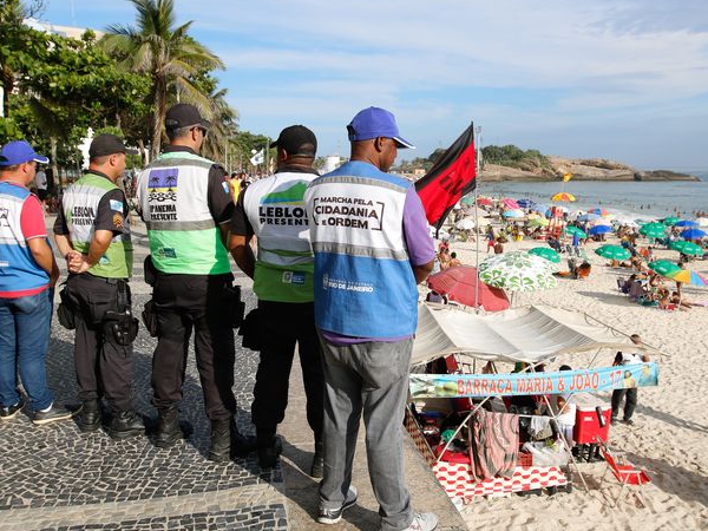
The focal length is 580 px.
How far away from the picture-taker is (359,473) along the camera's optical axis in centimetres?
325

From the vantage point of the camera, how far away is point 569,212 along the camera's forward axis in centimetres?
4878

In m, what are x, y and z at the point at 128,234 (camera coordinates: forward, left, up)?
(3.80, 1.47, 0.20)

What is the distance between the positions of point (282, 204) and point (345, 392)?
102 centimetres

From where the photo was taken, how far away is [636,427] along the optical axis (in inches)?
361

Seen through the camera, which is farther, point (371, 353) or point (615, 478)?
point (615, 478)

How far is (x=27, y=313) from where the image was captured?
392cm

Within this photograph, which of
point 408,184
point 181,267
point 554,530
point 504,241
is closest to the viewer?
point 408,184

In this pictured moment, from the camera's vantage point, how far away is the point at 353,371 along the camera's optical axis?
2.62 meters

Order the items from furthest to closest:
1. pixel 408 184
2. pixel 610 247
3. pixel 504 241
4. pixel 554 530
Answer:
pixel 504 241, pixel 610 247, pixel 554 530, pixel 408 184

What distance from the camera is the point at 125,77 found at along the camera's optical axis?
51.6 feet

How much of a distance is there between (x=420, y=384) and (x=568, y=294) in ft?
51.9

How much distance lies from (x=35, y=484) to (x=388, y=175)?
2.57 meters

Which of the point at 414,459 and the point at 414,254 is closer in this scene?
the point at 414,254

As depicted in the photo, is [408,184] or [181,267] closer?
[408,184]

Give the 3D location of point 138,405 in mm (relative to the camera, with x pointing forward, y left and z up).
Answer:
(4507, 1666, -1082)

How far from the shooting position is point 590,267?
23.7 m

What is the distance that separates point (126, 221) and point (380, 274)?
2108 millimetres

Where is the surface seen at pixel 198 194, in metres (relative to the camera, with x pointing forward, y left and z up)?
(3.24, 0.86, 0.40)

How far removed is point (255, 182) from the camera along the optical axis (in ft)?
9.95

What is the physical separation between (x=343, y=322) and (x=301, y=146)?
1.09 meters

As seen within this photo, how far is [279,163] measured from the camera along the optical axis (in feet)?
10.6

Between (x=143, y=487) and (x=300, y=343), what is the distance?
1.14 m
